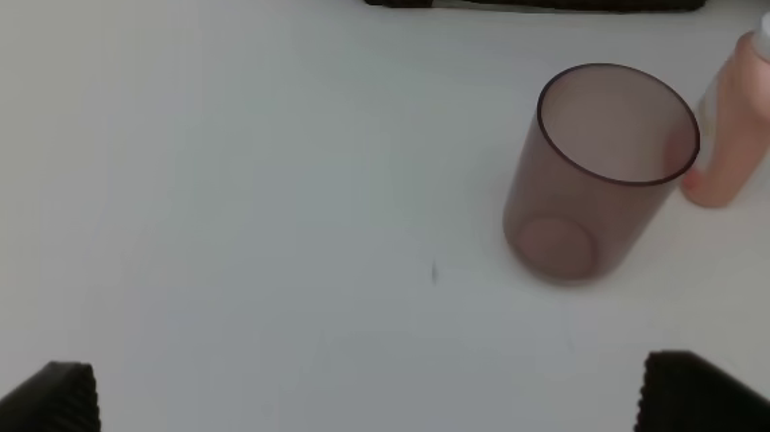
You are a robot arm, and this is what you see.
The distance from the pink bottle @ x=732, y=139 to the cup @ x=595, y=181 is 12.5 cm.
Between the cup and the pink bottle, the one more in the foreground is the cup.
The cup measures 6.8 cm across.
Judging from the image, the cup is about 11.4 cm long.
